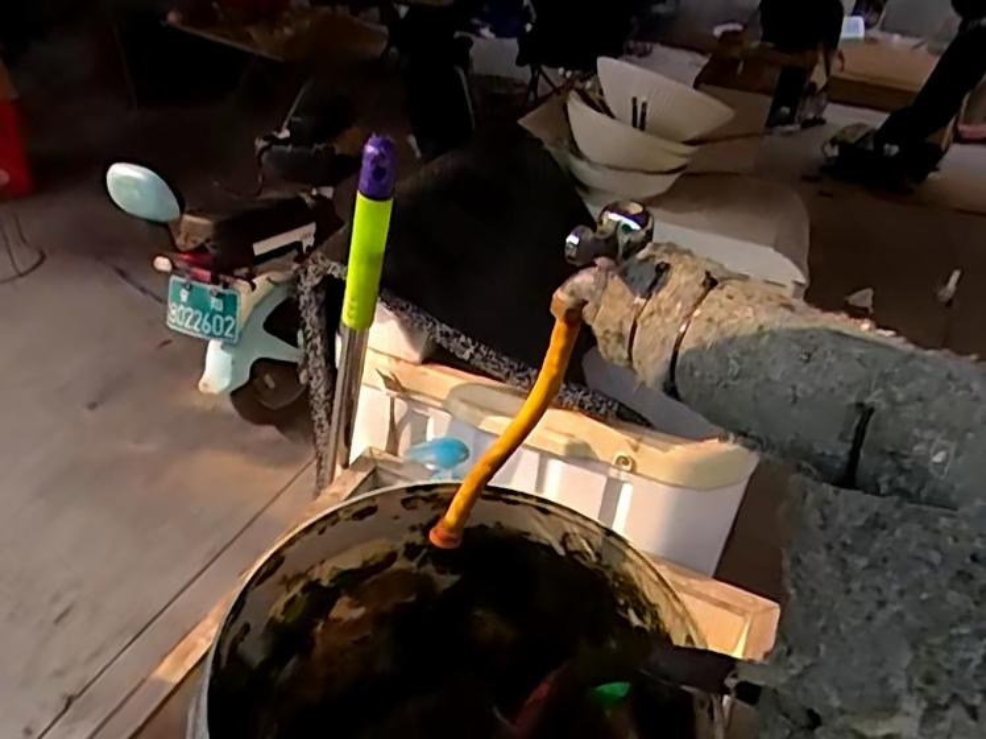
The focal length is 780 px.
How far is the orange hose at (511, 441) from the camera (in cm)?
49.8
